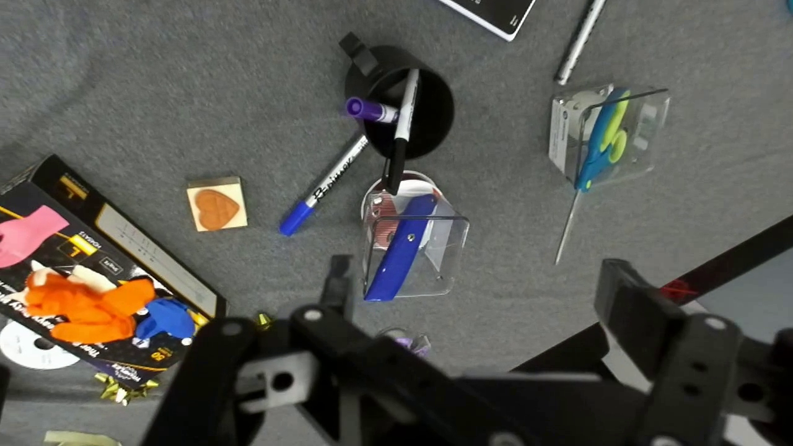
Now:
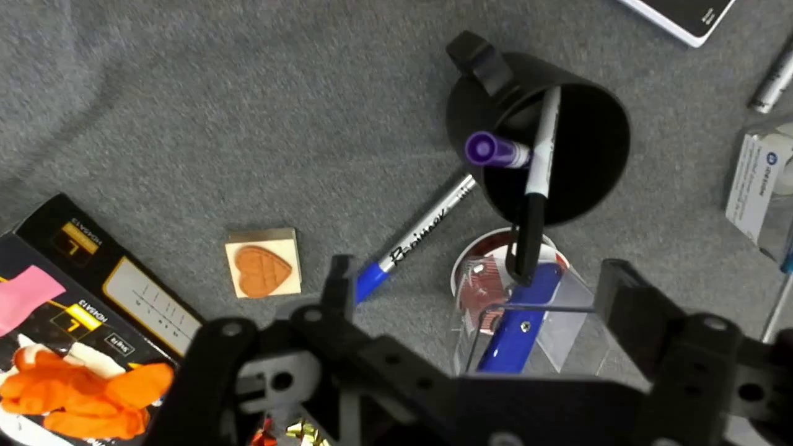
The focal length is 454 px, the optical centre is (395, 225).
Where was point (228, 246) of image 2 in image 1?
[189, 191]
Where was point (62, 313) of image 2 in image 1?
[66, 242]
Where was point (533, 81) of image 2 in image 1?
[390, 65]
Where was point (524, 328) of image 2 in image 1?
[410, 238]
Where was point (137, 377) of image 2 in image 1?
[126, 291]
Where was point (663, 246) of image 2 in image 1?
[512, 182]
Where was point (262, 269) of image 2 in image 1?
[216, 207]
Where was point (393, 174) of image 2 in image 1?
[311, 133]
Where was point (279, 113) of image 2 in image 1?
[223, 89]
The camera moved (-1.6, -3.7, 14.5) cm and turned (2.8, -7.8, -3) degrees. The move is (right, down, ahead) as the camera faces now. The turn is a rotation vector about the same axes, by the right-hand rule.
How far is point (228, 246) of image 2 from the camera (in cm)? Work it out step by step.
Same point in image 1: (189, 191)
Lens distortion: small
With the camera's turn undone = (189, 191) rotated by (-2.8, 7.8, 3) degrees = (261, 206)
Parallax in y = 206 - 246 = -40 px
Pixels from centre = 206 - 225 = -19 px
Depth = (focal length * move down - pixels from centre * move ahead) / parallax = (454 * (-3.7) - (-19) * 14.5) / (-40) = (-1679.8 - (-275.5)) / (-40) = -1404.3 / (-40) = 35.1 cm
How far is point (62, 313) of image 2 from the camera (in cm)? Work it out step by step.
Same point in image 1: (66, 242)
Lens distortion: small
With the camera's turn undone = (66, 242) rotated by (-2.8, 7.8, 3) degrees = (151, 248)
Parallax in x = 151 - 62 = 89 px
Pixels from centre = 151 - 395 = -244 px
Depth = (focal length * move right - pixels from centre * move ahead) / parallax = (454 * (-1.6) - (-244) * 14.5) / 89 = (-726.4 - (-3538)) / 89 = 2811.6 / 89 = 31.6 cm
